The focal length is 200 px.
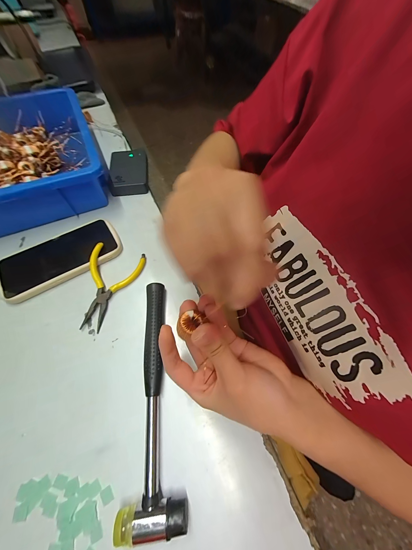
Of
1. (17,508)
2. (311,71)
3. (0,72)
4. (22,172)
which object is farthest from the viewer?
(0,72)

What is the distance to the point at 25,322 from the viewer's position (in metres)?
0.263

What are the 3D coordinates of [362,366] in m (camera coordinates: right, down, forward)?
(0.109, 0.064, 0.142)

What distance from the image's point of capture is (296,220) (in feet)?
0.589

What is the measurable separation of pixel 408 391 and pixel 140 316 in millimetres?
258

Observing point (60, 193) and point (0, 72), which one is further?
point (0, 72)

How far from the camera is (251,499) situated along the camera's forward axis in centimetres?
19.6

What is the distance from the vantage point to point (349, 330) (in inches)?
5.93

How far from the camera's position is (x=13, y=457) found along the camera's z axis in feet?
0.661

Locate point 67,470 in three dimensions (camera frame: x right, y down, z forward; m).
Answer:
(-0.135, 0.191, 0.198)

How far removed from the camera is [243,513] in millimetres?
192

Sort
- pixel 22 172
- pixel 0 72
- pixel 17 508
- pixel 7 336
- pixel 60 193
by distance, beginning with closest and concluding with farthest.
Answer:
pixel 17 508
pixel 7 336
pixel 60 193
pixel 22 172
pixel 0 72

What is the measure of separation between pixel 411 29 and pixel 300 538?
0.389 meters

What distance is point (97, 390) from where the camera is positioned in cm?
23.2

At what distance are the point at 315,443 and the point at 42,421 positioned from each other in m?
0.267

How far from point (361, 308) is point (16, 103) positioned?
63.5 cm

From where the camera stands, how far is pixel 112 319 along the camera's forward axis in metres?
0.266

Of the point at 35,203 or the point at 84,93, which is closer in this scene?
the point at 35,203

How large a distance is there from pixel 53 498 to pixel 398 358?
312mm

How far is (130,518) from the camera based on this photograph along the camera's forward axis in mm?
173

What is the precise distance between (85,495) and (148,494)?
0.064 meters

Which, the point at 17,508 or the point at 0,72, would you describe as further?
the point at 0,72

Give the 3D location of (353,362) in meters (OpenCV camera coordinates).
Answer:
(0.106, 0.063, 0.146)
